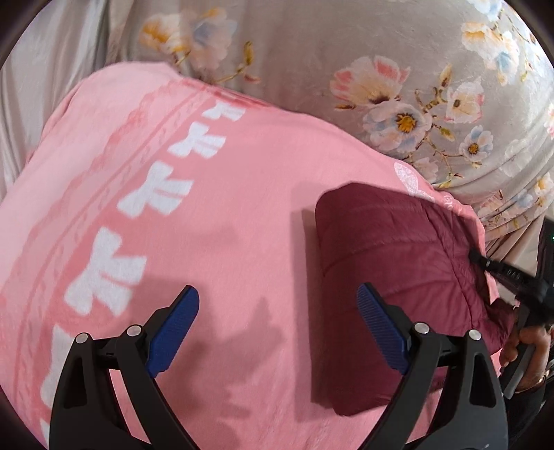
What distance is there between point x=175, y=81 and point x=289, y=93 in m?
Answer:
0.311 m
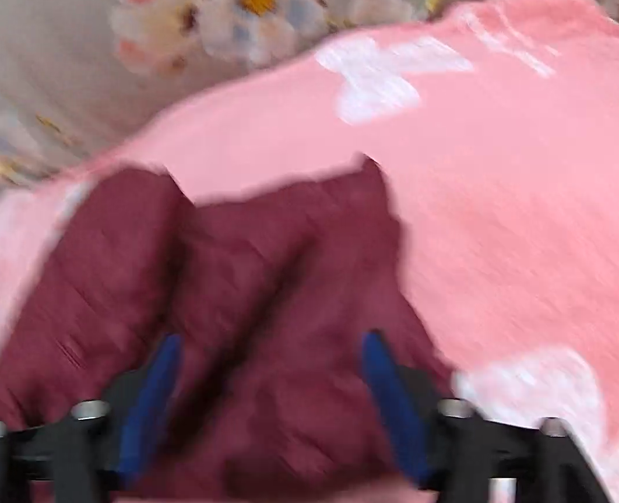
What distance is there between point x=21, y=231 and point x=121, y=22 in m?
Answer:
0.461 m
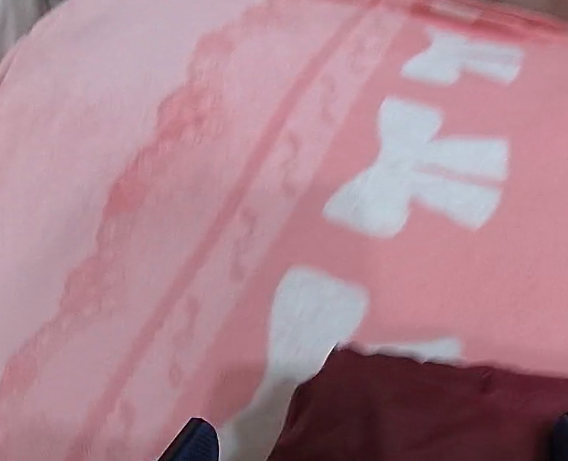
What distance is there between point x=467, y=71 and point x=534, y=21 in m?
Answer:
0.135 m
